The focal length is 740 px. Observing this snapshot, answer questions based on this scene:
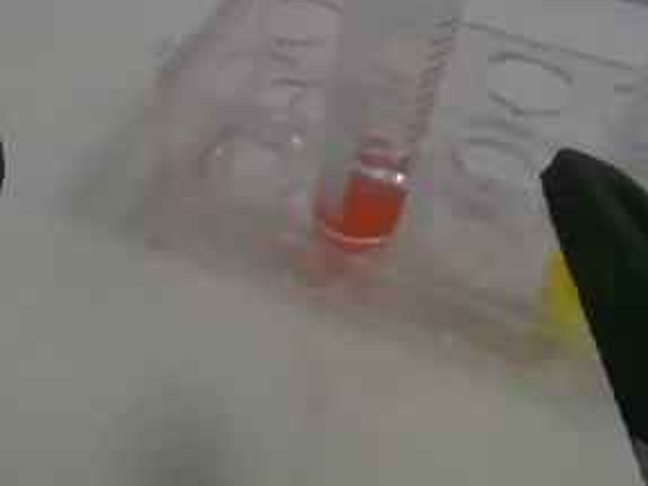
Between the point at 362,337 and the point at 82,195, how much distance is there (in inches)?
4.59

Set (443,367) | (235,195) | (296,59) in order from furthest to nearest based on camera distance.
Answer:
(296,59), (235,195), (443,367)

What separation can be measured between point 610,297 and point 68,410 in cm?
16.2

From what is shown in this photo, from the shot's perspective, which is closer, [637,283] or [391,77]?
[637,283]

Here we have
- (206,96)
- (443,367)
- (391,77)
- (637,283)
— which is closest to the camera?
(637,283)

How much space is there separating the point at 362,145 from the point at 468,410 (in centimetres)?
8.7

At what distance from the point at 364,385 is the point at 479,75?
178 millimetres

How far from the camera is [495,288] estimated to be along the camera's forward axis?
0.250 meters

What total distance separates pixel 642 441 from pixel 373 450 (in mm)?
127

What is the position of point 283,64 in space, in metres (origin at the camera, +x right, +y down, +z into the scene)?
(-0.019, -0.083, 0.340)

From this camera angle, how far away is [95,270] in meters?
0.248

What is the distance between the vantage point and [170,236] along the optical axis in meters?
0.262

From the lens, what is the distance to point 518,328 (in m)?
0.248

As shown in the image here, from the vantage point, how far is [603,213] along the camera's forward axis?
109 millimetres

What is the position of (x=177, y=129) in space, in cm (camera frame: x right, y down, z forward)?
(-6.1, -4.7, 30.0)

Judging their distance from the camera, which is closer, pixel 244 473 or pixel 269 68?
pixel 244 473

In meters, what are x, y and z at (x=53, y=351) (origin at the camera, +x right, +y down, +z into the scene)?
(-0.086, 0.035, 0.225)

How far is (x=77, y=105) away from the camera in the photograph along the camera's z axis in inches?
11.90

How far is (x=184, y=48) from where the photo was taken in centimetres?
33.5

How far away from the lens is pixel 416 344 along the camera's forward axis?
0.247m

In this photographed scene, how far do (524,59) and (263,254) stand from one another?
0.589 ft

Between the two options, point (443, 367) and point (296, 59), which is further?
point (296, 59)

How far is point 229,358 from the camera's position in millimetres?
234
